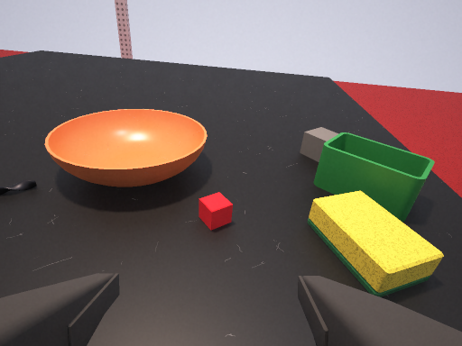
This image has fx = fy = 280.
left or right from the gripper to the block near x=315, y=142: right
lateral move to align with the sponge near x=373, y=242 (centimeters; use signs: + is right): 12.2
axial distance tip to the sponge near x=373, y=242 (centimeters): 12.1
